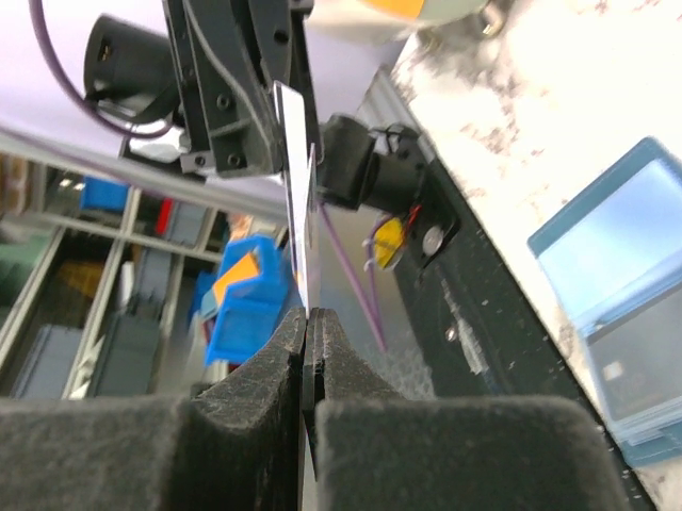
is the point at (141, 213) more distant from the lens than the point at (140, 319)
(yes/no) yes
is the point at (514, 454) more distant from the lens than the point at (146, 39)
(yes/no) no
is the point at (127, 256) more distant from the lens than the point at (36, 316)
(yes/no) yes
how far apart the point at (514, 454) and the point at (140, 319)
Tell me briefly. Roughly 231 cm in a straight line.
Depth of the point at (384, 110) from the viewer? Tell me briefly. Depth: 68 cm.
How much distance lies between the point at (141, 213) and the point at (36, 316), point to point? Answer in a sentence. The distance is about 70 cm.
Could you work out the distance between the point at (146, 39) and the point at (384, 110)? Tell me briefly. roughly 43 cm
